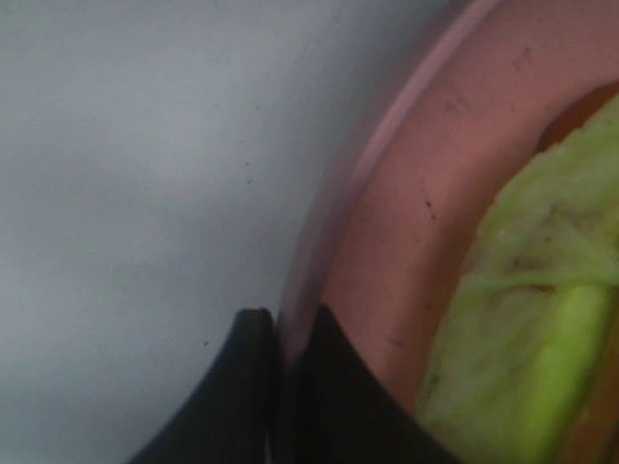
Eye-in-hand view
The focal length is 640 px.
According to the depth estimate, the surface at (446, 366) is 130 millimetres from the camera.
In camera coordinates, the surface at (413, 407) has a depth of 139 millimetres.
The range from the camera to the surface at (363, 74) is 216 millimetres.
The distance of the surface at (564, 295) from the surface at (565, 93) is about 41 millimetres.
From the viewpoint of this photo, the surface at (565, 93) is 131 millimetres away.
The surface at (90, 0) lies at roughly 177 millimetres from the camera.
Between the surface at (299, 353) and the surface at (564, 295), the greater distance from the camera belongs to the surface at (564, 295).
